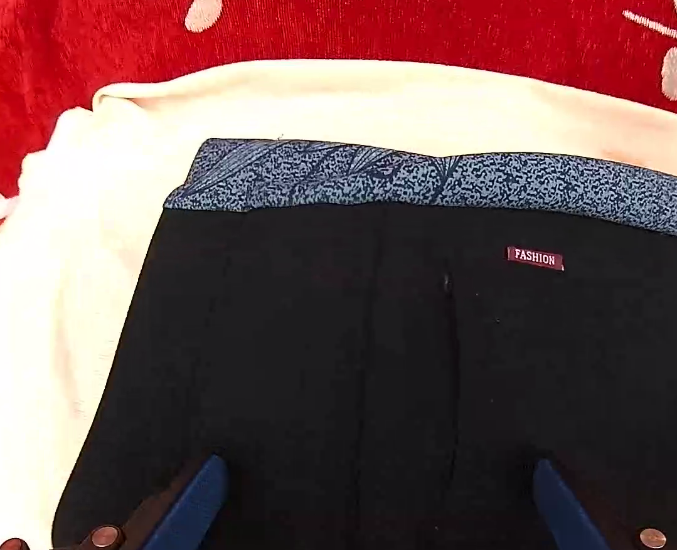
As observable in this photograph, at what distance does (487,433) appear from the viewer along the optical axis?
0.383ft

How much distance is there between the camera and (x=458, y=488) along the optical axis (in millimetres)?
109

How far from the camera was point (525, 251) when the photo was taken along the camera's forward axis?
0.15 meters

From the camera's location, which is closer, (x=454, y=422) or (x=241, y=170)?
(x=454, y=422)

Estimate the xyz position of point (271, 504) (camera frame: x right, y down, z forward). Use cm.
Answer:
(-2.5, 7.9, 11.7)

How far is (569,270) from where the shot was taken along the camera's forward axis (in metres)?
0.14

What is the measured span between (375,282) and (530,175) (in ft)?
0.30

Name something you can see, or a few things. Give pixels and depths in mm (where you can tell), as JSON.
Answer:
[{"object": "small red FASHION label", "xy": [536, 258], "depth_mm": 150}, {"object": "cream cloth", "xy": [37, 320]}, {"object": "blue speckled waistband", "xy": [438, 182], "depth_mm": 173}, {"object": "folded black pants", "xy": [438, 407], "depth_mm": 124}]

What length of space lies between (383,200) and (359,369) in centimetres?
8.2

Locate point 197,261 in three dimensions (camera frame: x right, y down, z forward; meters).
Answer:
(-0.069, -0.008, 0.181)

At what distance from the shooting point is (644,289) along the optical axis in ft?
0.44

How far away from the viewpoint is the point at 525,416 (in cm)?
11.7

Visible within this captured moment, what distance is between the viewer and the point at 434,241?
0.16 m

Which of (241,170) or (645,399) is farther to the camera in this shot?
(241,170)

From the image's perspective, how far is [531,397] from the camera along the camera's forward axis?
120 mm

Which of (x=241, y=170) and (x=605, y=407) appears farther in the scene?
(x=241, y=170)

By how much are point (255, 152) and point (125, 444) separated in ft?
0.52

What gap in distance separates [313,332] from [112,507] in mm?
113
